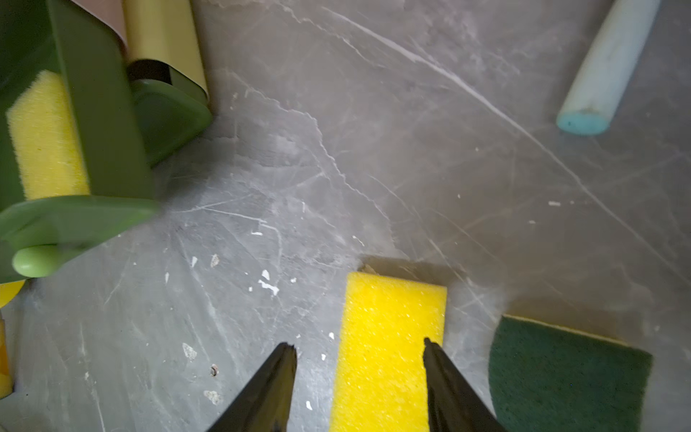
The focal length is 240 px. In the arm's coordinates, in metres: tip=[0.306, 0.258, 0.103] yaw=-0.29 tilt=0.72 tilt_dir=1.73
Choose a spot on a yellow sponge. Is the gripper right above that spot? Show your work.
Yellow sponge: pixel (394, 309)
Where the gripper would land: (393, 317)
Gap right in the image ≈ 0.001 m
Gap up in the image ≈ 0.004 m
Image right, in the arm's axes = (cos(yaw), sin(yaw)) = (cos(-0.29), sin(-0.29)) = (0.958, -0.286)
Image up, in the arm's axes = (-sin(yaw), cos(yaw)) = (0.286, 0.958)
Move = gap right * image right + gap up * image up = 0.001 * (0.958, -0.286) + 0.004 * (0.286, 0.958) = (0.002, 0.004) m
Goal = tip + move = (0.306, 0.258) + (0.002, 0.004) = (0.308, 0.262) m
Distance to move = sqrt(0.002^2 + 0.004^2) = 0.004 m
Lined up (within 0.02 m)? 0.004 < 0.02, so yes
